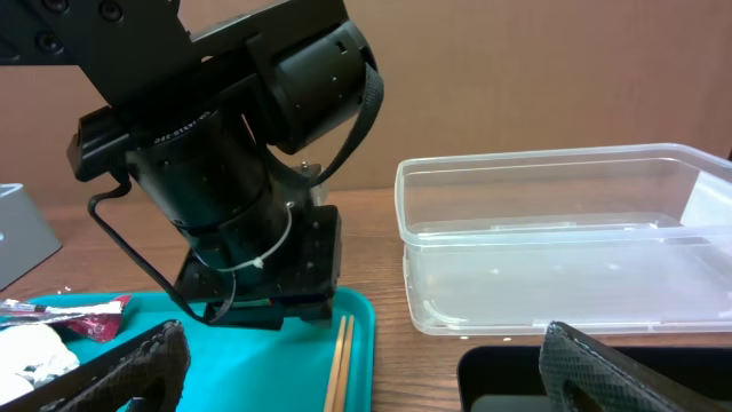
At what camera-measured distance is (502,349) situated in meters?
0.257

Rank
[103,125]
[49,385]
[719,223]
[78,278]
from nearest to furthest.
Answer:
[49,385], [103,125], [719,223], [78,278]

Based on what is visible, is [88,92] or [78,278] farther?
[88,92]

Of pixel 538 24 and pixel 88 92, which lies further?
pixel 88 92

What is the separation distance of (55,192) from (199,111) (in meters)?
0.758

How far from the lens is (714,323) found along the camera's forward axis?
1.015 ft

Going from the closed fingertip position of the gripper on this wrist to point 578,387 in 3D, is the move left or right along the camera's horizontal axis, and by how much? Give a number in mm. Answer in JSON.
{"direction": "right", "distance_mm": 47}

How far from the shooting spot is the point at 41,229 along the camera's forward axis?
1.726 feet

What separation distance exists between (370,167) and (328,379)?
389 mm

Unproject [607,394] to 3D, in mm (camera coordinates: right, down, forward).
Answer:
(47, 36, 70)

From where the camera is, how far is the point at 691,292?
34.6 centimetres

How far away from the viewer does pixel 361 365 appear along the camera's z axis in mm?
307

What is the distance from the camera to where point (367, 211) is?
573 millimetres

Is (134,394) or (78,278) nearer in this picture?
(134,394)

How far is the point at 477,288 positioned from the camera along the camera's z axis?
1.252 feet

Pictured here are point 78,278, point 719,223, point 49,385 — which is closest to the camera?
point 49,385

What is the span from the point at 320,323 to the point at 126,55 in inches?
7.79

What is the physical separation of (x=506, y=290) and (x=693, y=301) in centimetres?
16.2

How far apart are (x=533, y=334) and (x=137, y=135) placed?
329 mm

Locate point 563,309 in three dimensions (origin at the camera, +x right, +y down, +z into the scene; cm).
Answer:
(18.7, 9.8, 34.3)

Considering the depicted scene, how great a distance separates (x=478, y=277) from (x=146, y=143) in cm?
33.6

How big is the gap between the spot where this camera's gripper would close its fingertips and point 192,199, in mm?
113

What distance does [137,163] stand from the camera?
153 mm

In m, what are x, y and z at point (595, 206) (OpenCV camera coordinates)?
(0.292, 0.003, 0.462)

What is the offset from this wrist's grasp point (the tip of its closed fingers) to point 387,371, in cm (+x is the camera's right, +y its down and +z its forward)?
(2.0, 10.3, 21.1)

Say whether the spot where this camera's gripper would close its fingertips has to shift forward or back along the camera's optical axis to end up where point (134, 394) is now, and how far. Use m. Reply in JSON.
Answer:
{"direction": "back", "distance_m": 0.020}

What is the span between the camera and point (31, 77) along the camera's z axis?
60.0 cm
